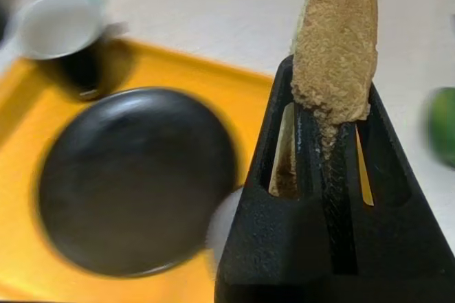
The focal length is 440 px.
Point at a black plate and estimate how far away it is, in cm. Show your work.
Pixel: (139, 166)
Edges: (87, 269), (183, 94)
Size in pixels = √((183 - 87)² + (269 - 94)²) = 200 px
Physical size ≈ 19.5 cm
Depth = focal length · physical size / size in pixels = 440 · 19.5 / 200 = 42.9 cm
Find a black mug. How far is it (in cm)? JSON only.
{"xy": [59, 27], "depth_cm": 49.2}
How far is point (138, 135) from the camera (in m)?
0.475
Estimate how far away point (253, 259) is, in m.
0.074
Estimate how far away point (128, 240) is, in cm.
41.6
